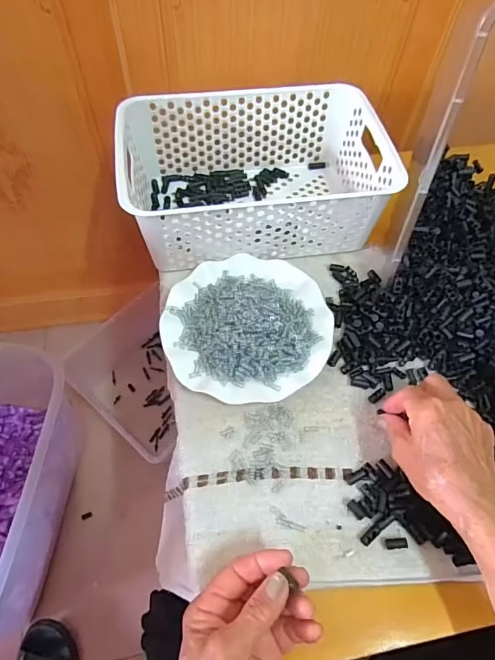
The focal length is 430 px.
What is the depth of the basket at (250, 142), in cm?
53.5
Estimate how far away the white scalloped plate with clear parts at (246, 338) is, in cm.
46.5
